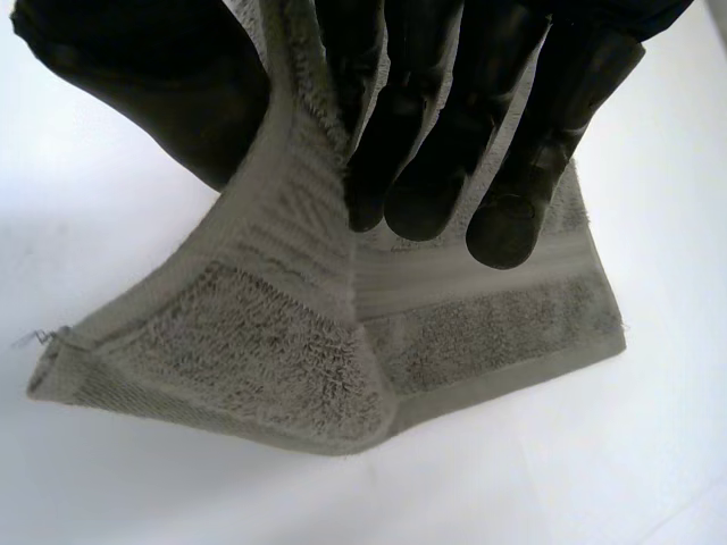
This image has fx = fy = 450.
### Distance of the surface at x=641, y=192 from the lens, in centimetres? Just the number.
45.2

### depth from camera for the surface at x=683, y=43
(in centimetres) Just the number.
55.4

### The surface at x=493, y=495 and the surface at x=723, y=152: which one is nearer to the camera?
surface at x=493, y=495

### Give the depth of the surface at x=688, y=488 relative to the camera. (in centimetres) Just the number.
35.9

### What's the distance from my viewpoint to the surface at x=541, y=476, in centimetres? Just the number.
30.6

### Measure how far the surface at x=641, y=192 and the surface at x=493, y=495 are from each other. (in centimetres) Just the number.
34.3

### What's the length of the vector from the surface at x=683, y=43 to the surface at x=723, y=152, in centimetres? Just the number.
14.7

